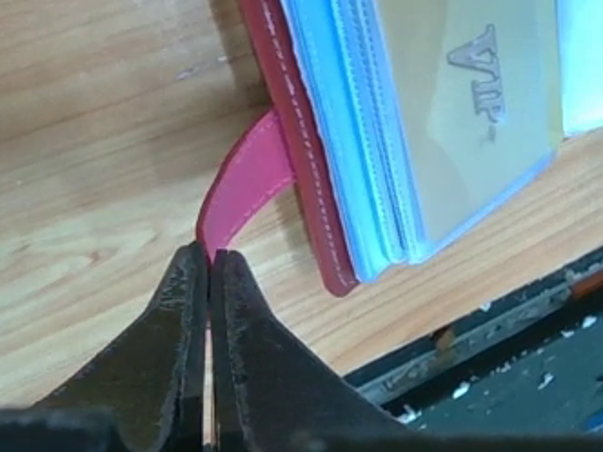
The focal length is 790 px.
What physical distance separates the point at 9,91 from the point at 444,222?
0.11 metres

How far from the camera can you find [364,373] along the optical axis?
10.50 inches

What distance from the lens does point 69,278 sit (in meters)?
0.18

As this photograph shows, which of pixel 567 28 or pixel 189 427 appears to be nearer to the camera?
pixel 189 427

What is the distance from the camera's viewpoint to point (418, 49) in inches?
6.98

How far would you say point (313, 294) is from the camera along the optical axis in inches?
9.01

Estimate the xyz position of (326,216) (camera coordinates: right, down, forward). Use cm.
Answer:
(0.5, -0.2, 19.5)

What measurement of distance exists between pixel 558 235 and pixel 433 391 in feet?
0.23

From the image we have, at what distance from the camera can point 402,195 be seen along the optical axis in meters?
0.20

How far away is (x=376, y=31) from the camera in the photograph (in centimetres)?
16.8

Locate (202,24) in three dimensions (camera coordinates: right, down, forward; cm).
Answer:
(-2.2, -4.4, 16.8)

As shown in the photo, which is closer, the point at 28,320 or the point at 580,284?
the point at 28,320

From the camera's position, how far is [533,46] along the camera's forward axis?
0.661 ft

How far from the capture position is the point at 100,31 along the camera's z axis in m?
0.16

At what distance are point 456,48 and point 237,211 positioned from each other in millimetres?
64

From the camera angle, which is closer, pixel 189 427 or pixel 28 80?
pixel 189 427
